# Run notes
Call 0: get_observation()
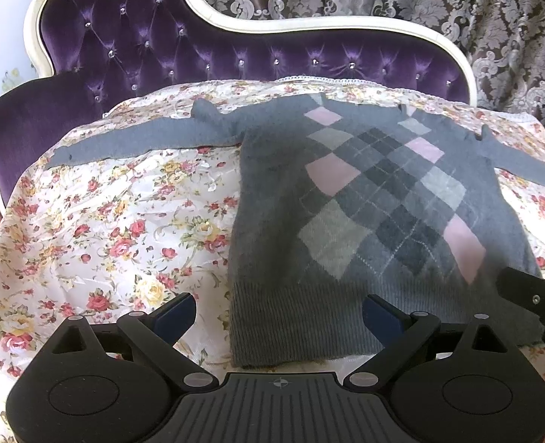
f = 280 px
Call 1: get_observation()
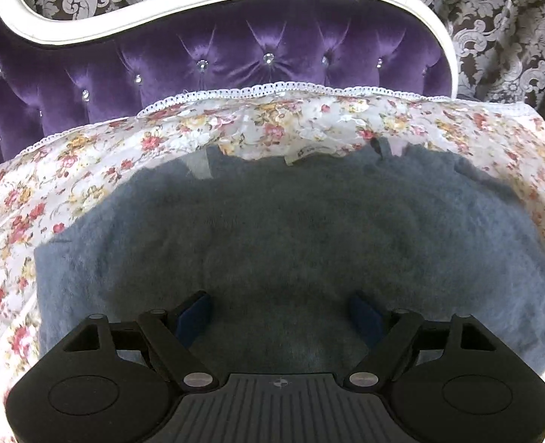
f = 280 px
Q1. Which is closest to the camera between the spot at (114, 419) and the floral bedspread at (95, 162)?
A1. the spot at (114, 419)

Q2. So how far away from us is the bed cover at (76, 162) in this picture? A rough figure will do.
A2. 25 centimetres

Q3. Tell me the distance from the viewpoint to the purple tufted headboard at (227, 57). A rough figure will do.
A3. 33 centimetres

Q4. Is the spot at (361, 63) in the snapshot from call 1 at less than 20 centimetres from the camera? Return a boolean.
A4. false

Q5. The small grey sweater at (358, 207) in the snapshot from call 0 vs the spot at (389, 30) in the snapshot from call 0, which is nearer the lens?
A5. the small grey sweater at (358, 207) in the snapshot from call 0

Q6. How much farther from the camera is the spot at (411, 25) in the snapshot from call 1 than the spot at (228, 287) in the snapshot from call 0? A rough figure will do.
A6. 12 centimetres

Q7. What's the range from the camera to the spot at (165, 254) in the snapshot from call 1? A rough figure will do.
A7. 17 centimetres

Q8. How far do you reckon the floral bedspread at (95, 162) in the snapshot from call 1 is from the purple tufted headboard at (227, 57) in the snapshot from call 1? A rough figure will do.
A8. 22 centimetres

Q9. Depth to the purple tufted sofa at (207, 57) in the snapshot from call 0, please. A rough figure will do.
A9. 61 centimetres

